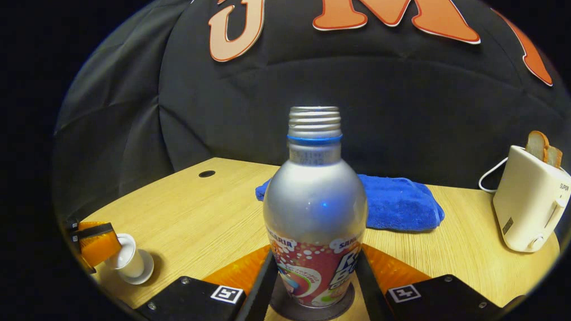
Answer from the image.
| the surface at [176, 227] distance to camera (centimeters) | 27.4 |
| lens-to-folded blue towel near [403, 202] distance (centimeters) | 22.7 |
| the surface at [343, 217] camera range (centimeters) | 7.8 |
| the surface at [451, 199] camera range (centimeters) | 25.0 |
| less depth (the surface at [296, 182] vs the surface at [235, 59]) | surface at [296, 182] |
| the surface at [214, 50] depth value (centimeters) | 46.3 |
